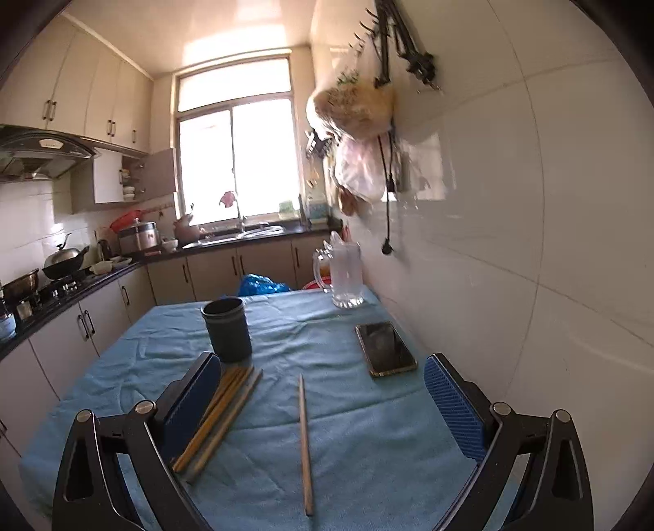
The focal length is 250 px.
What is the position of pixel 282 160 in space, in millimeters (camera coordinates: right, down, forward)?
(-351, -1067, 2007)

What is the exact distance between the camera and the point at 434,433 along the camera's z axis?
240 millimetres

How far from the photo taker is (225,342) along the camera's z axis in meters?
0.409

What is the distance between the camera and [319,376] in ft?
1.252

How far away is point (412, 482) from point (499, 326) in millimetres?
305

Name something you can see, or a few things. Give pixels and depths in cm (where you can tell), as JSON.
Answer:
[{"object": "dark cup", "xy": [227, 329], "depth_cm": 40.2}, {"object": "blue cloth", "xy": [348, 429], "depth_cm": 27.2}, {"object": "glass mug", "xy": [346, 274]}, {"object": "single chopstick", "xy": [305, 445], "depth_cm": 24.9}, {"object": "phone", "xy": [386, 347], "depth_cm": 42.4}]

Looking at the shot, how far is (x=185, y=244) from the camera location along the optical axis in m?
1.800

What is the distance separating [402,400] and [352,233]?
44.96 inches

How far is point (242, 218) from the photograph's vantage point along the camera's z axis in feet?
6.304

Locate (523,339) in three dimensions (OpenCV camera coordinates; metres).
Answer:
(0.317, 0.090, 0.294)

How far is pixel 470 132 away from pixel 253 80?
233.3 centimetres

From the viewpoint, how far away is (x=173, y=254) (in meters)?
1.510

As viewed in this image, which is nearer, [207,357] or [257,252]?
[207,357]

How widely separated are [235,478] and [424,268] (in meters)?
0.611

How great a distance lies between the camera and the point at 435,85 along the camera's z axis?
1.207 feet

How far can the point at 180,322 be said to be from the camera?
1.962 ft

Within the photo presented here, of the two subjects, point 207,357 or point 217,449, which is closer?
point 207,357

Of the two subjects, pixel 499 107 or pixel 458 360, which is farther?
pixel 458 360
